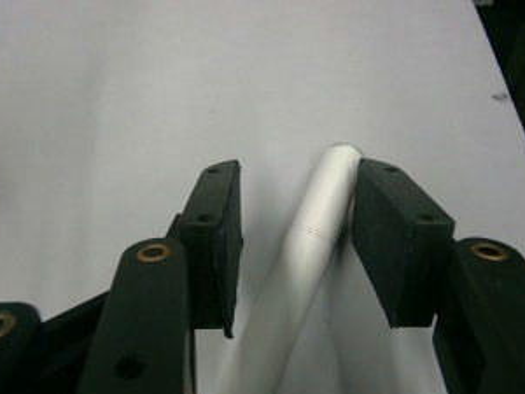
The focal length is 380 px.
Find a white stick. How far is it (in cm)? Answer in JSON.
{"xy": [251, 379], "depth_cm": 8.6}
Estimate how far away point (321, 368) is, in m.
0.095
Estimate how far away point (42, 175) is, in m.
0.123
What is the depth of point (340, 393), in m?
0.092
